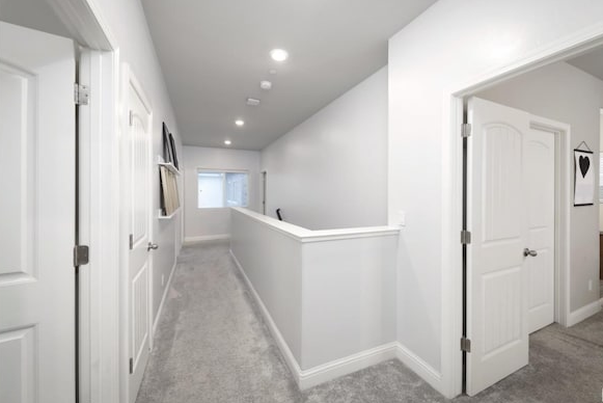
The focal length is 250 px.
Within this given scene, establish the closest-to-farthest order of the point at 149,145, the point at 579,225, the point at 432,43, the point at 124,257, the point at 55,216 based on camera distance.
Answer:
the point at 55,216 → the point at 124,257 → the point at 432,43 → the point at 149,145 → the point at 579,225

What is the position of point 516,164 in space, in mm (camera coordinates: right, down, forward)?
(1592, -275, 1800)

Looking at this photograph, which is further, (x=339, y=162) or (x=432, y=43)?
(x=339, y=162)

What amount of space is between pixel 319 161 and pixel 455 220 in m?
2.77

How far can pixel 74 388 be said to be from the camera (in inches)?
46.4

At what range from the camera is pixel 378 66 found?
2673mm

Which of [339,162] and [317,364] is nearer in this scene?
[317,364]

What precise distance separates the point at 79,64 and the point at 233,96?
2444 millimetres

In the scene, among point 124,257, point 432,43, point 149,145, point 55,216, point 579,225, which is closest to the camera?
point 55,216

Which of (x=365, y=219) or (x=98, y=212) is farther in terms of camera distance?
(x=365, y=219)

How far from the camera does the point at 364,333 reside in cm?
197

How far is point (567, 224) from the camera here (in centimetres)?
244

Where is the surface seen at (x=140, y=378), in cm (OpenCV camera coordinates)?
(-107, 118, 176)

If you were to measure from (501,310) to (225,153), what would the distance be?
7.08 m

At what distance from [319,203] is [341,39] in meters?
2.50

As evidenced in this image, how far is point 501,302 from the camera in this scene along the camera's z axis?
1764 mm

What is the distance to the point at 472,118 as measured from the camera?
1603 mm

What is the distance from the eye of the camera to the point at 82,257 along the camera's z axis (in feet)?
3.94

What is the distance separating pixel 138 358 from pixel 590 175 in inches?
174

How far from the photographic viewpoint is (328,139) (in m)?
3.89

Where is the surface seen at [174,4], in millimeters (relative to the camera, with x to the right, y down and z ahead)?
(-899, -1408, 1805)

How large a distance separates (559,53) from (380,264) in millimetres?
1593

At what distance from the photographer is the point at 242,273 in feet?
13.3
